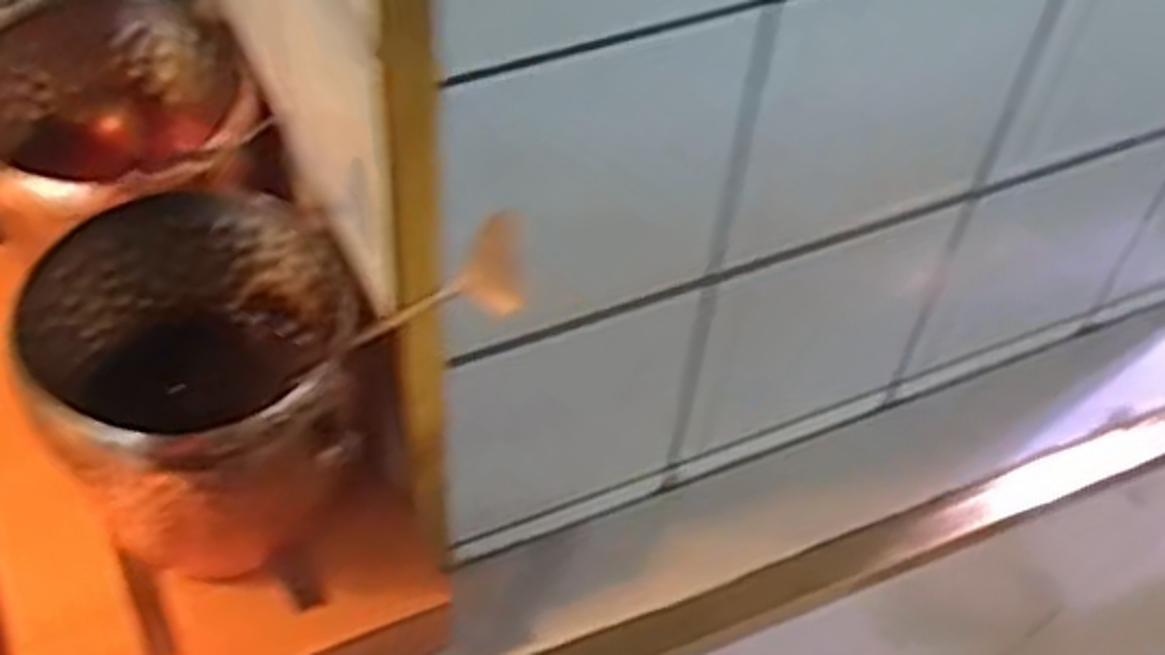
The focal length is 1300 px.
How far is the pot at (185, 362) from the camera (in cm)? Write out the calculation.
Opposite edges: (190, 190), (190, 580)
True size ≈ 18.2 cm
Apparent size = 580 - 190 = 390 px
Distance = focal length × true size / apparent size = 1300 × 18.2 / 390 = 60.7 cm
